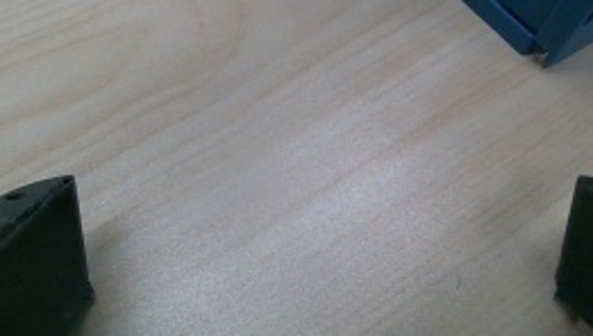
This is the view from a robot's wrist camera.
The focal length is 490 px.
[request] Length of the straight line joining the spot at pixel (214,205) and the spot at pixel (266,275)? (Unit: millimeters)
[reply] roughly 19 millimeters
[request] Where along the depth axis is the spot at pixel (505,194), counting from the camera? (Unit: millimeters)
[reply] 108 millimeters or so.
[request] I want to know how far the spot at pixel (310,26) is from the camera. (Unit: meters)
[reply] Maybe 0.13 meters.
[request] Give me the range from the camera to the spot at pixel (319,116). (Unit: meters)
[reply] About 0.12 meters from the camera.
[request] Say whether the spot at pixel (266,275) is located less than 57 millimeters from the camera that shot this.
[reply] No.
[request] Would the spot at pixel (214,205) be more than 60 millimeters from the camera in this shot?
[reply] Yes.
